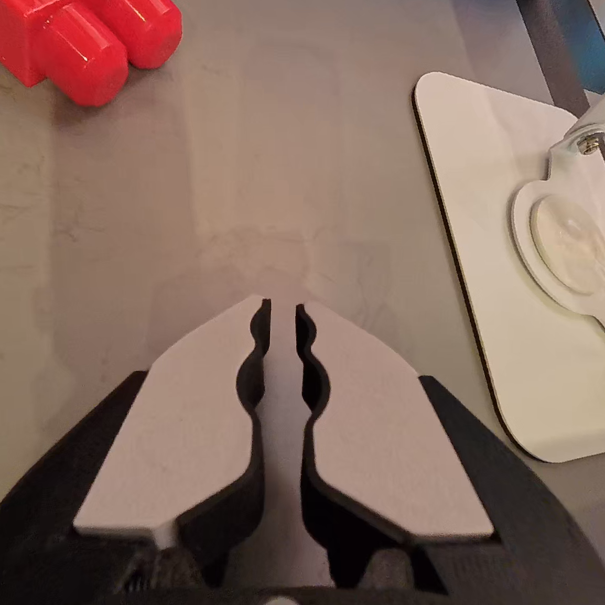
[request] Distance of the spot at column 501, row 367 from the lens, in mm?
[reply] around 205 mm
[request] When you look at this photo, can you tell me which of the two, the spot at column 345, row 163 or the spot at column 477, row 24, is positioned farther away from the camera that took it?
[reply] the spot at column 477, row 24
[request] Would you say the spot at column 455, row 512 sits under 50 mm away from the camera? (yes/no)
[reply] no
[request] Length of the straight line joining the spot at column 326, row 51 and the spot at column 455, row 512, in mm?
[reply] around 237 mm
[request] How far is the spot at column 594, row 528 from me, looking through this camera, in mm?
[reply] around 199 mm
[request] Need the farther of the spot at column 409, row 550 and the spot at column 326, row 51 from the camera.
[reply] the spot at column 326, row 51
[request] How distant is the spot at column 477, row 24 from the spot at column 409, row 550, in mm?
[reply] around 363 mm
